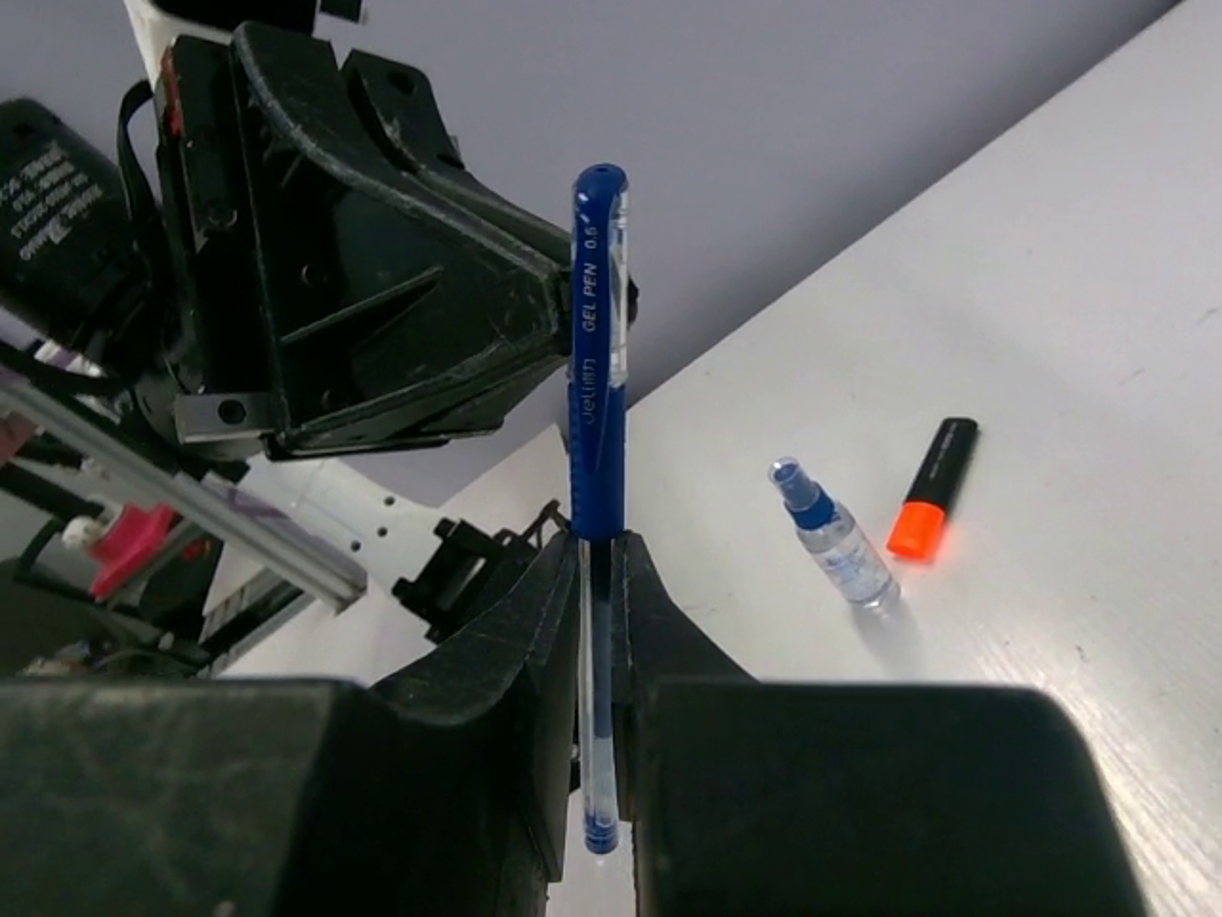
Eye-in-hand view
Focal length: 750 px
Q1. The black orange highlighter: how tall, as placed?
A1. Approx. 0.6 inches.

